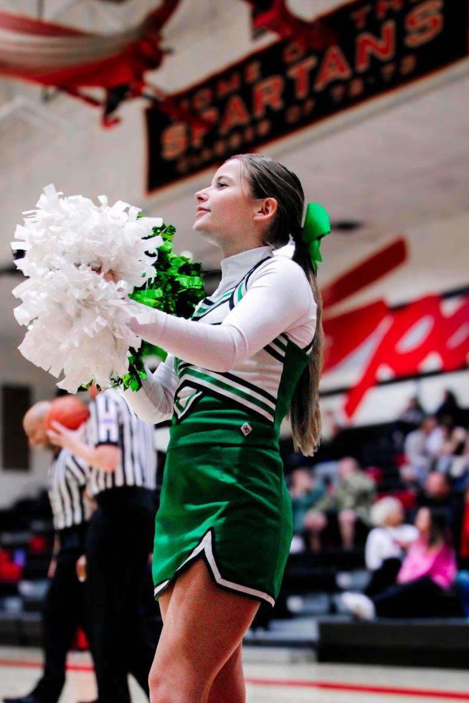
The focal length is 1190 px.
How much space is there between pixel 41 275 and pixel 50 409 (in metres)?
3.24

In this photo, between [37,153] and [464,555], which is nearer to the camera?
[464,555]

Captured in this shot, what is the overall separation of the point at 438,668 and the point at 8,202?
35.2 feet

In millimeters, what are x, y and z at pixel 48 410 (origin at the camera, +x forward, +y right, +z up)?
(5261, -820, -263)

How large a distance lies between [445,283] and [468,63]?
5.10m

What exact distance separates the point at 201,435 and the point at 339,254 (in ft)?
48.6

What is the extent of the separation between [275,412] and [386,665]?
26.2 feet

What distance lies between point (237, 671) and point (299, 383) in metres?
0.60

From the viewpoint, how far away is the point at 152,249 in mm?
2137

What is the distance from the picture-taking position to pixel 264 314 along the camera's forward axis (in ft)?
7.13

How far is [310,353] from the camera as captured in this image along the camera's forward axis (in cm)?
242

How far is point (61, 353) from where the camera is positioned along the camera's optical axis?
205 cm

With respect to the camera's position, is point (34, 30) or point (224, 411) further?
point (34, 30)

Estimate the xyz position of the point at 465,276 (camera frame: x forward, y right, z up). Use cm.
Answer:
(1500, 289, 93)

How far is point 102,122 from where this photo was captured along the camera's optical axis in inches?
545

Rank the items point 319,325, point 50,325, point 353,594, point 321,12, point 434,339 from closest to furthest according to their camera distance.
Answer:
1. point 50,325
2. point 319,325
3. point 353,594
4. point 321,12
5. point 434,339

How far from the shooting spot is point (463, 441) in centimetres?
1258

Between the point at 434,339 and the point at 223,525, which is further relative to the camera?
the point at 434,339

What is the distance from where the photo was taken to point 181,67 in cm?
1415

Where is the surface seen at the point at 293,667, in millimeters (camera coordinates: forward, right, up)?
(9843, 499, -2655)

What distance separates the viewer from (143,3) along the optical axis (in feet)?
50.4

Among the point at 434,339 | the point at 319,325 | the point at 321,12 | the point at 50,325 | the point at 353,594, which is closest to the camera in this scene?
the point at 50,325

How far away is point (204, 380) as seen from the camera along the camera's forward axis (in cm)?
228
